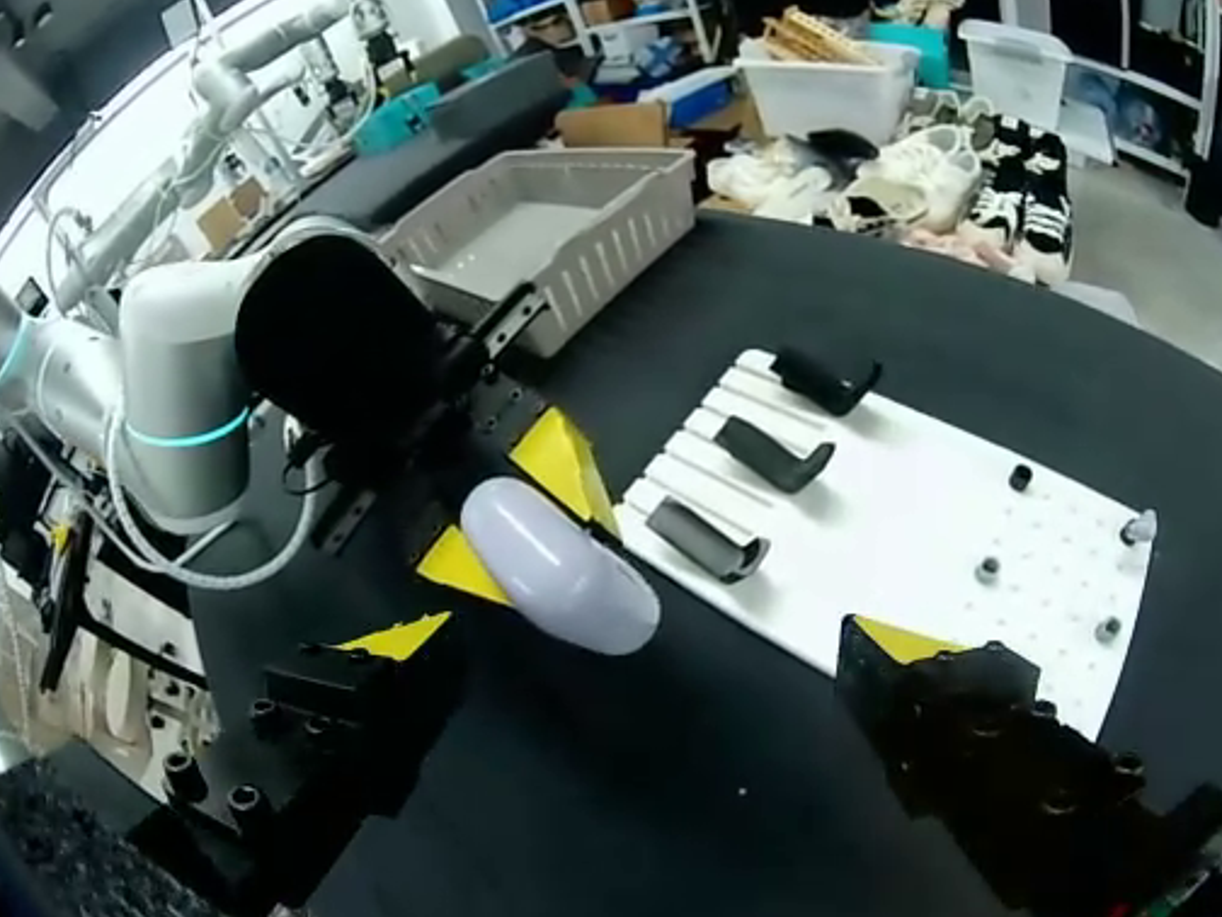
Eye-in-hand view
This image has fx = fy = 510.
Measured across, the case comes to 2.5cm.
